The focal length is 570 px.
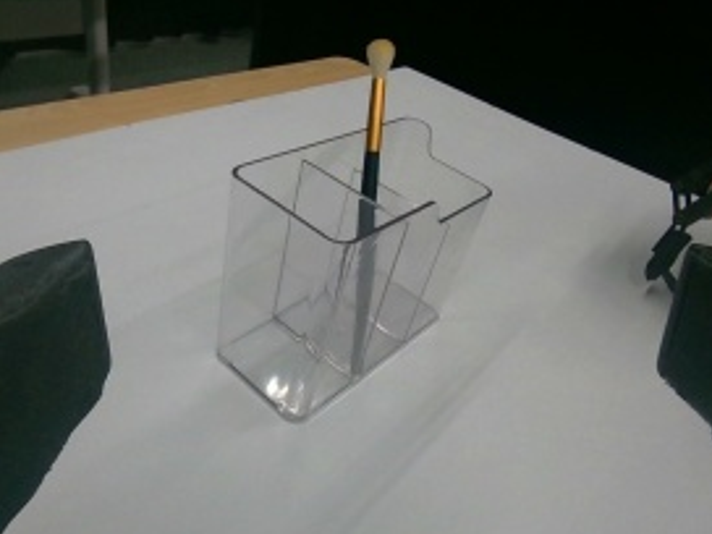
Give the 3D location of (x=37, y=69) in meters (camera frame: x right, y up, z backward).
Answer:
(-1.194, 0.741, -2.115)

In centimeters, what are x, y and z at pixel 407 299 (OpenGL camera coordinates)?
(2.4, -1.6, -27.3)

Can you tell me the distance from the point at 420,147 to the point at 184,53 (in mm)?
2633

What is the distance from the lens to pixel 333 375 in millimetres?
255

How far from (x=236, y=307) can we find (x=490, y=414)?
139 mm

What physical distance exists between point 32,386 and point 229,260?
17.3cm

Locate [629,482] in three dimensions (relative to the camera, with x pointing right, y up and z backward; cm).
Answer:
(13.1, -10.4, -27.2)

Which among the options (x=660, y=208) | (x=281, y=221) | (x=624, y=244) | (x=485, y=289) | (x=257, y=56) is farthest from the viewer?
(x=257, y=56)

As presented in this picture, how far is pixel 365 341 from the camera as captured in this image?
26.0cm

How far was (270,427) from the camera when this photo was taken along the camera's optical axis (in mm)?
252

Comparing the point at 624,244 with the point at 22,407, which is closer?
the point at 22,407

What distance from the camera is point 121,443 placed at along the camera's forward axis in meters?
0.229

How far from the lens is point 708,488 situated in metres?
0.279

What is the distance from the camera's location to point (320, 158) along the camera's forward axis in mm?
265

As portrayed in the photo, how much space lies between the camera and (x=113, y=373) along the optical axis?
257 mm

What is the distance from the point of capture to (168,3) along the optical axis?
99.79 inches

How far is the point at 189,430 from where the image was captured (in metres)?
0.242

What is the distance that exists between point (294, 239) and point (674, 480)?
0.736 feet

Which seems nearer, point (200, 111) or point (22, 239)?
point (22, 239)

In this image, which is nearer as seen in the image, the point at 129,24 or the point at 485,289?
the point at 485,289

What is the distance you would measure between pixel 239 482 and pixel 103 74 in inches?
75.26

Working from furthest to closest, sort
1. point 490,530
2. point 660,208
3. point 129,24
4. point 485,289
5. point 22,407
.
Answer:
1. point 129,24
2. point 660,208
3. point 485,289
4. point 490,530
5. point 22,407

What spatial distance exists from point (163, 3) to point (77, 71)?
0.581m
